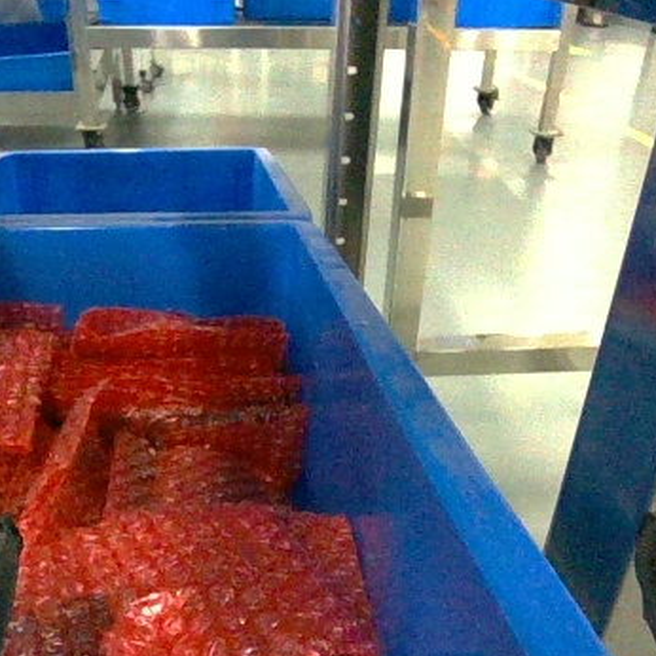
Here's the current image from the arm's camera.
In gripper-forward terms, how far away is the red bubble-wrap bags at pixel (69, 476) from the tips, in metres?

0.206

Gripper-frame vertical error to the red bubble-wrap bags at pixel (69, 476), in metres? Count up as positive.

-0.148

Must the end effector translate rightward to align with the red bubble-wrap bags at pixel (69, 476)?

Nope.

